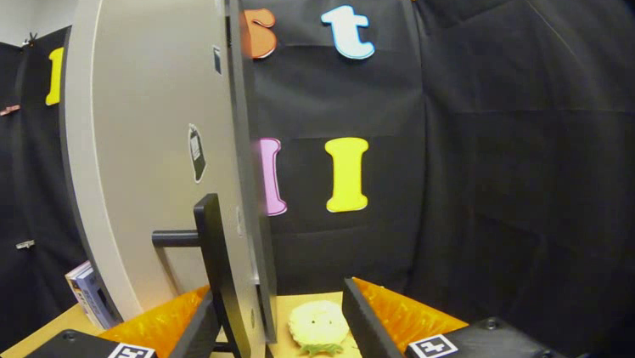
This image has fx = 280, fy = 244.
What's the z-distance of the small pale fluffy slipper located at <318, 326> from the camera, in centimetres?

Approximately 60.5 centimetres.

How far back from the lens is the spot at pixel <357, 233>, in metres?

1.113 metres from the camera.

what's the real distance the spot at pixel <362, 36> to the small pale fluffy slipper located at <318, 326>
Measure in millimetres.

Just about 1144 millimetres.

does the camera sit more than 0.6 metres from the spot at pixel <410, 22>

Yes.

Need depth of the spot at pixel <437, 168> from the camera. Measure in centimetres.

105.0 centimetres, roughly.

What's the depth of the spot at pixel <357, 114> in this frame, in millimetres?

It's 1028 millimetres away.

